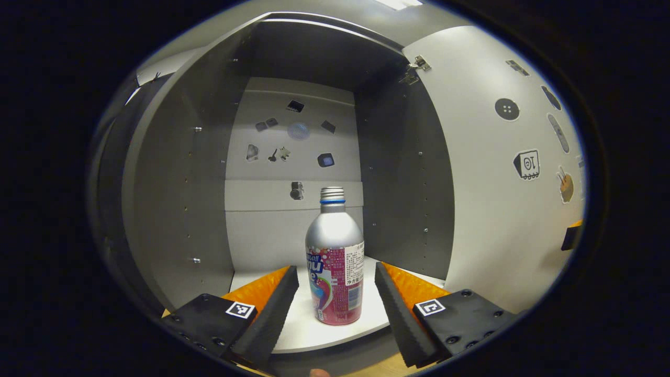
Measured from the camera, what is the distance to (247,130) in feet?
1.175

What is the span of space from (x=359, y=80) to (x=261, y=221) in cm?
54.3

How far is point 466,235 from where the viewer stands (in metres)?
0.191

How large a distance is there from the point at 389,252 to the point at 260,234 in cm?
30.7

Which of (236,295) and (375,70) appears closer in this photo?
(236,295)

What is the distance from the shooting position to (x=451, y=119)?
0.678 feet

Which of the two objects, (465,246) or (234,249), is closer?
(465,246)

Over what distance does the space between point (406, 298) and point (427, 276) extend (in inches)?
10.14

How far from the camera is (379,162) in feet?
1.331

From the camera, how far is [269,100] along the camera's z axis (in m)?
0.390

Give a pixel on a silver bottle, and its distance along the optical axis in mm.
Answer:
[335,246], 154 mm

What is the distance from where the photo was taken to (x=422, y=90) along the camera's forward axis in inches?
10.01

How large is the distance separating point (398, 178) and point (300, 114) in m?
0.330

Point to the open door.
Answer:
(487,220)

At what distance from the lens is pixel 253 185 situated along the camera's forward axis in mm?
347

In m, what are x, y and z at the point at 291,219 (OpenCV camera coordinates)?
(-0.098, 0.074, 0.376)

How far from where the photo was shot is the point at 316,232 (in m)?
0.164

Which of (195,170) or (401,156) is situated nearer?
(195,170)

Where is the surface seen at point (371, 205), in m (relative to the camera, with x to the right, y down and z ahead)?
(0.100, 0.043, 0.431)
